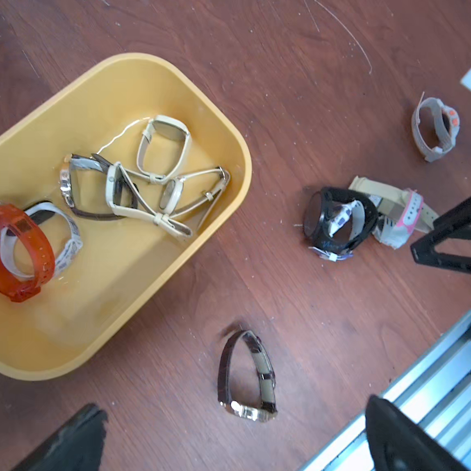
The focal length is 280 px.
(1) Depth of the brown leather watch from the viewer? Use cm. A rough figure will do. Just the number.
Solution: 25
(2) Let me know the depth of the storage box. Use cm. A rough figure will do. Just the number.
Solution: 26
(3) The brown leather watch less wide than 9 cm?
Solution: Yes.
